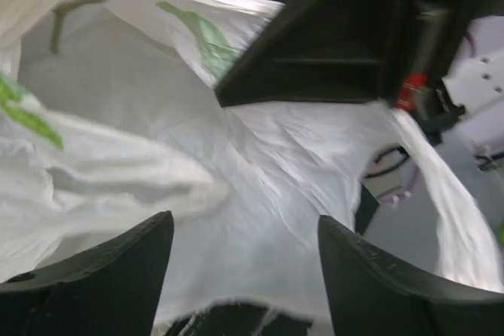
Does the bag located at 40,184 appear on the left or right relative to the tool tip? Left
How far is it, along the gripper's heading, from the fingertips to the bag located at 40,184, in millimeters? 87 millimeters
